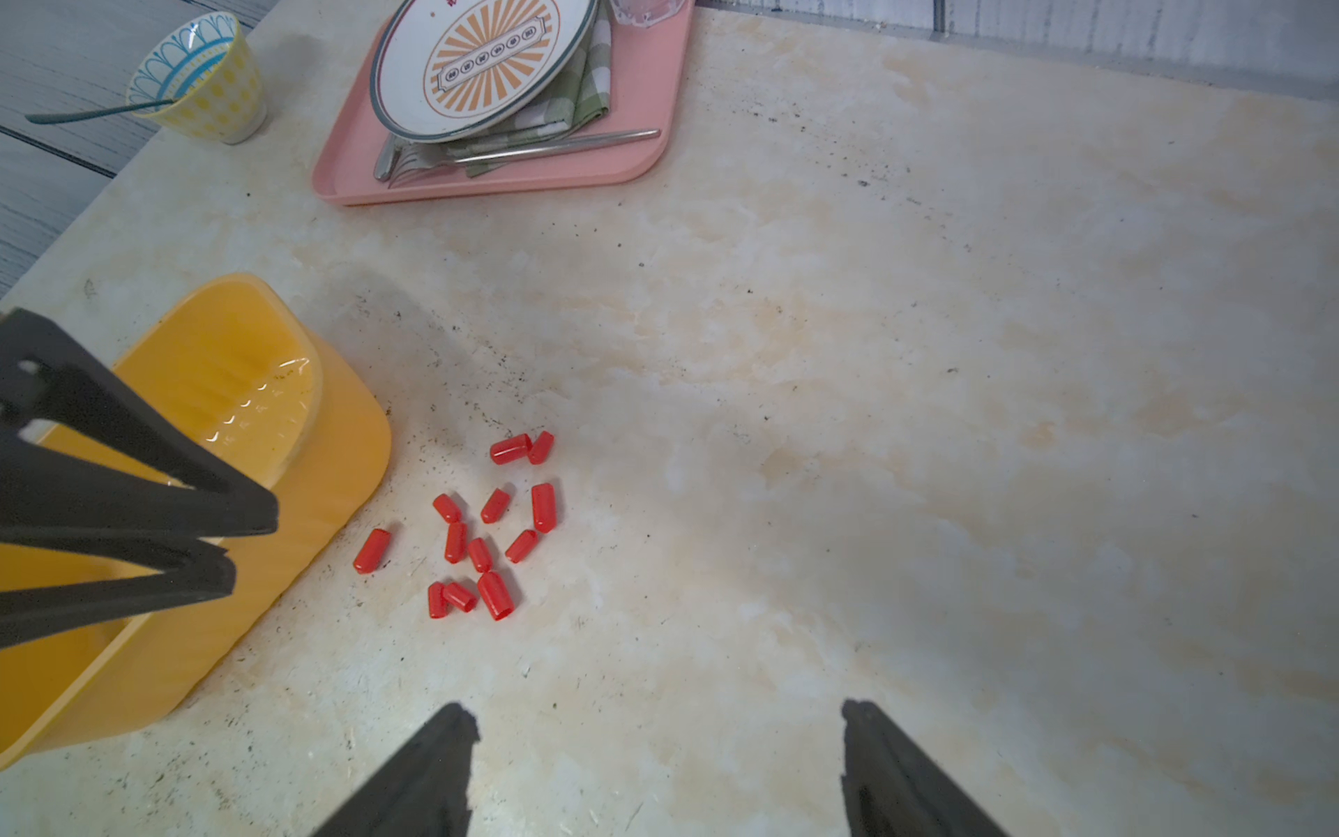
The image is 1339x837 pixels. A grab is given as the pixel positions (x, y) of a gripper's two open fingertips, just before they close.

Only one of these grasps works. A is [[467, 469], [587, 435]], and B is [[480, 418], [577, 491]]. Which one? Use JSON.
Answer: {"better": "A", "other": "slips"}

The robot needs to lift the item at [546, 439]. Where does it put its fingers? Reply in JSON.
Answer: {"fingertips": [[462, 472], [592, 433]]}

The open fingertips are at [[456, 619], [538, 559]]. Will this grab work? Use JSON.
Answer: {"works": true}

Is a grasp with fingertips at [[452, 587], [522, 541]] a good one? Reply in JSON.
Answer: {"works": false, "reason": "blocked"}

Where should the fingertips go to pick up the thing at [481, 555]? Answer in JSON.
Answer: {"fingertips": [[448, 617], [545, 552]]}

